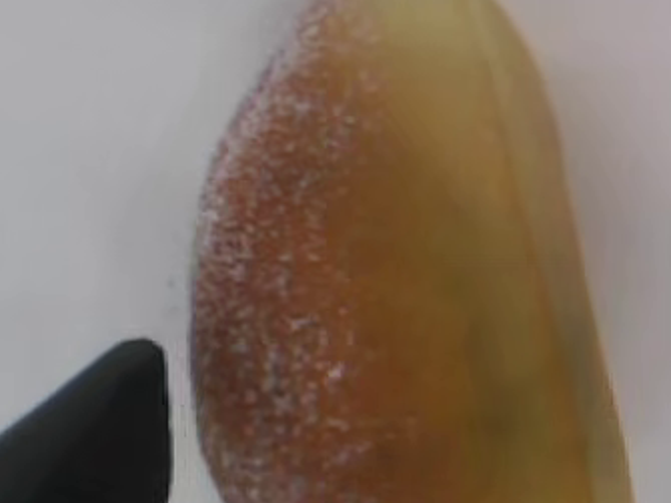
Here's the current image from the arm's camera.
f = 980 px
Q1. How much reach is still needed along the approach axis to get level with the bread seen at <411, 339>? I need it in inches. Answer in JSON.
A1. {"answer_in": 0.3}

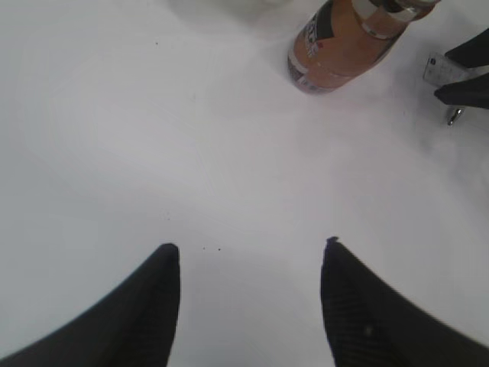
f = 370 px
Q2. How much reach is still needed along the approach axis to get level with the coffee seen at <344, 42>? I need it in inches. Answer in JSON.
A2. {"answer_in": 6.2}

